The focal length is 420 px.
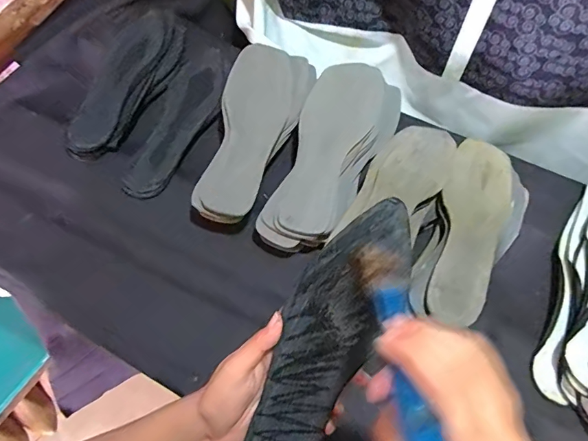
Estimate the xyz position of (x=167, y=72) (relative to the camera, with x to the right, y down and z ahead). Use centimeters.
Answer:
(-18.7, -22.0, 63.0)

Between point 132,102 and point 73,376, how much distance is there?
60.5 cm

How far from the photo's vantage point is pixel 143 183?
1.837 feet

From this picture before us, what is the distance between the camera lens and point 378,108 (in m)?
0.544

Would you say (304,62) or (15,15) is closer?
(304,62)

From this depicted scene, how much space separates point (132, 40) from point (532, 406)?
2.316 ft

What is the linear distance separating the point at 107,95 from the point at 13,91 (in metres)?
0.141

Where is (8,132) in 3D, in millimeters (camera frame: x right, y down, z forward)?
(-397, -123, 590)

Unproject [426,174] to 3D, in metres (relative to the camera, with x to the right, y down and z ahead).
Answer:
(0.160, -0.055, 0.514)

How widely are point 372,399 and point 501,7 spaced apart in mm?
603

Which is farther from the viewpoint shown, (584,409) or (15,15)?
(15,15)

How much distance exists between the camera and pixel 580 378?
1.420 feet

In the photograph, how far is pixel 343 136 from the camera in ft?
1.730

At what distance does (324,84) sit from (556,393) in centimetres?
44.9

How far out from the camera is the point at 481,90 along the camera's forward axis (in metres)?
0.707

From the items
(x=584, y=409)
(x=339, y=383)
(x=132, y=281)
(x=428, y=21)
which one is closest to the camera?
(x=339, y=383)

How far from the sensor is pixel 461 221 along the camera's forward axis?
1.676 feet

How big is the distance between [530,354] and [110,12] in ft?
2.573

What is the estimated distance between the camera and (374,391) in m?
0.210

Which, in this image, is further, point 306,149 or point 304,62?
point 304,62

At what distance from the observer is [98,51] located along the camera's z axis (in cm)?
64.1

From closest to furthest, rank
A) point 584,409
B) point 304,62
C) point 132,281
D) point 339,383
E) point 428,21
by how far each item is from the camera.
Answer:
point 339,383, point 584,409, point 132,281, point 304,62, point 428,21

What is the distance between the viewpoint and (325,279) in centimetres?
31.6
